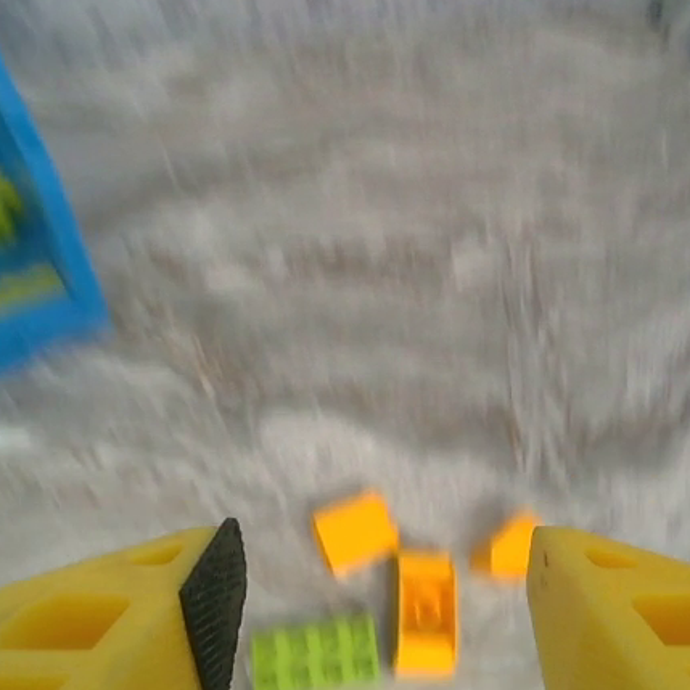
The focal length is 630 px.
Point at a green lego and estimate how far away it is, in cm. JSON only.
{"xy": [312, 660], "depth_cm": 31.4}
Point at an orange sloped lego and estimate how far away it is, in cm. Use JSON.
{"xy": [499, 557], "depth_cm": 34.1}
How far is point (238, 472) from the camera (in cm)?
35.6
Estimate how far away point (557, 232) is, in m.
0.496
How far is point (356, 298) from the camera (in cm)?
42.4
